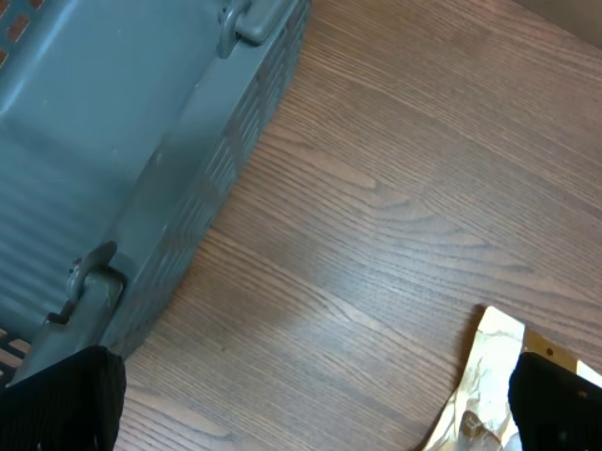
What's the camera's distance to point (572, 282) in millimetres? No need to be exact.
413 mm

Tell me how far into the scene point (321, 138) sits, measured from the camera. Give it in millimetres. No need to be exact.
420 mm

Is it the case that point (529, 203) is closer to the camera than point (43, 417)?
No

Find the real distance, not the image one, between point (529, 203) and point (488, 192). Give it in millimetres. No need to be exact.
46 mm

